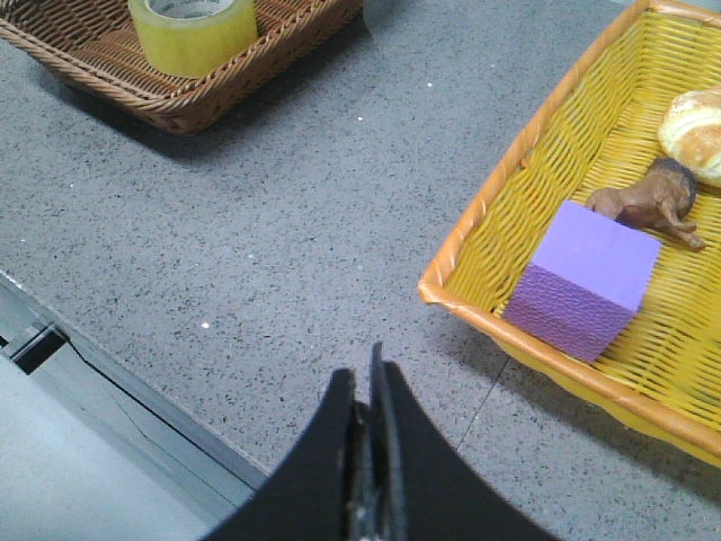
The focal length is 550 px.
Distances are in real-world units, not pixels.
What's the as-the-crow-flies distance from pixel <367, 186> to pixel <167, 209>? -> 0.158 m
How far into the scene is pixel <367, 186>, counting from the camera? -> 0.449 m
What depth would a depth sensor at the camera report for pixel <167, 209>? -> 0.431 m
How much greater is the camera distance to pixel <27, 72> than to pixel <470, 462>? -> 0.225 m
